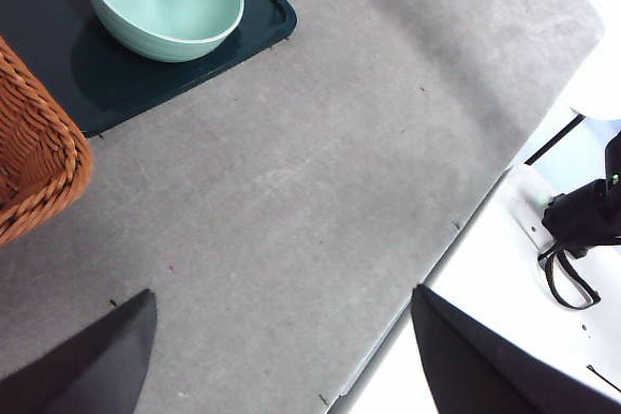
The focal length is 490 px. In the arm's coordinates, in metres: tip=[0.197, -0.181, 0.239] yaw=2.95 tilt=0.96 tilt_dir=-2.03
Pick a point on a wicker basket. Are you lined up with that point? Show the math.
Wicker basket: at (12, 157)
Spot straight below the gripper: (159, 410)
Offset right in the picture ~ -0.114 m
Offset up in the picture ~ 0.135 m
Picture right, in the arm's axes = (cos(yaw), sin(yaw)) = (cos(2.95), sin(2.95)) = (-0.982, 0.190)
Picture up, in the arm's axes = (-sin(yaw), cos(yaw)) = (-0.190, -0.982)
Move = offset right * picture right + offset up * picture up = -0.114 * (-0.982, 0.190) + 0.135 * (-0.190, -0.982) = (0.086, -0.154) m
Target = tip + move = (0.197, -0.181) + (0.086, -0.154) = (0.283, -0.335) m
Distance to move = sqrt(0.086**2 + (-0.154)**2) = 0.176 m
Lined up (within 0.02 m)? 0.176 >= 0.02, so no
